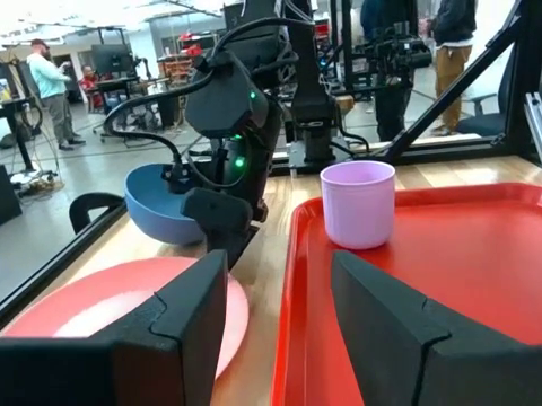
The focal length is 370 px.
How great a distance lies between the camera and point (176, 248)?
1.705ft

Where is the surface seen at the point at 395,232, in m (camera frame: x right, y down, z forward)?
(0.161, 0.039, 0.485)

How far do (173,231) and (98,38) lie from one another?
5.311m

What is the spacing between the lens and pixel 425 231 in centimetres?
47.9

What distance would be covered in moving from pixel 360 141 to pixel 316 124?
0.425 feet

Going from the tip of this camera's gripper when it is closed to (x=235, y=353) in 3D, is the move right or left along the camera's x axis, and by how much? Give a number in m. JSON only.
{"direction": "left", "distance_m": 0.036}

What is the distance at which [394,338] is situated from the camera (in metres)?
0.072

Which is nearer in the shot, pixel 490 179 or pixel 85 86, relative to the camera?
pixel 490 179

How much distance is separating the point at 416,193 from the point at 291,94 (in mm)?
300

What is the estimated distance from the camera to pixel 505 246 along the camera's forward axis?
42.6cm

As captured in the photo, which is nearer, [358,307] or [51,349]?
[51,349]

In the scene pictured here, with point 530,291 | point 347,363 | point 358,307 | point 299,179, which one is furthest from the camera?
point 299,179

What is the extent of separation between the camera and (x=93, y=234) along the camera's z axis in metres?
0.576

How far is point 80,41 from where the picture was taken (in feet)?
15.563

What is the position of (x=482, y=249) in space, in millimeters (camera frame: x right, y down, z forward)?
(240, 53, 426)

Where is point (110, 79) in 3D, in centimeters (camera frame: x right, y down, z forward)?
(-220.5, -169.2, 487.3)

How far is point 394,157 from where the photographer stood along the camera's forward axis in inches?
28.96

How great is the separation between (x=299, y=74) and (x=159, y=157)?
3833 millimetres

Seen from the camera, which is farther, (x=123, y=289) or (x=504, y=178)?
(x=504, y=178)

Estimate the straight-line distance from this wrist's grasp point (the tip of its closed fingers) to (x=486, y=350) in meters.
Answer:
0.062

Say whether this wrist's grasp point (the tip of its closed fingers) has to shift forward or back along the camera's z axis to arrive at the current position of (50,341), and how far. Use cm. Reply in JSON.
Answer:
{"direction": "back", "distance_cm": 7.5}

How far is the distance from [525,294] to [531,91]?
460 mm

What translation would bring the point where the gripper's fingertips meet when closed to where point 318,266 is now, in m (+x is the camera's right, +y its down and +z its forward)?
(0.052, 0.055, 0.323)

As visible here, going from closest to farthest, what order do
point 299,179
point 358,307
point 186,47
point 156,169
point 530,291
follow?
point 358,307
point 530,291
point 156,169
point 299,179
point 186,47

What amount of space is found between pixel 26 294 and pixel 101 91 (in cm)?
511.1

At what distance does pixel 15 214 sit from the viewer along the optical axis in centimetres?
318.6

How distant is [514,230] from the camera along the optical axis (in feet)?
1.490
